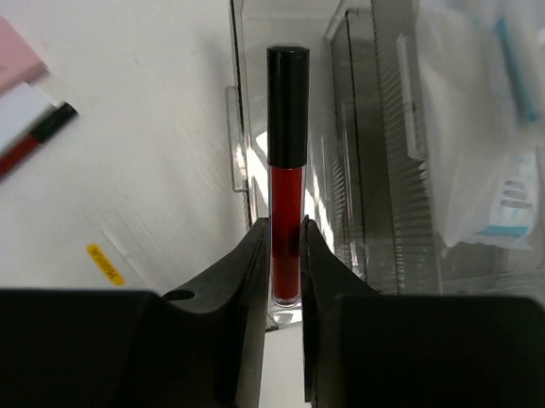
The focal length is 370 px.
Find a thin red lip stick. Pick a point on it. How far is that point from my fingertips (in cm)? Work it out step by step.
Where the fingertips would meet: pixel (286, 228), depth: about 14.9 cm
Thin red lip stick: pixel (286, 60), depth: about 10.8 cm
Forward = object depth - fingertip depth = 10.8 - 14.9 = -4.1 cm
Right of the fingertips: about 0.2 cm
Down from the fingertips: about -5.3 cm
Straight-line distance = sqrt(forward^2 + right^2 + down^2) = sqrt((-4.1)^2 + 0.2^2 + (-5.3)^2) = 6.7 cm
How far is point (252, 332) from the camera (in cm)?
8.7
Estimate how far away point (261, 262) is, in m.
0.103
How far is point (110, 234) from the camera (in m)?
0.305
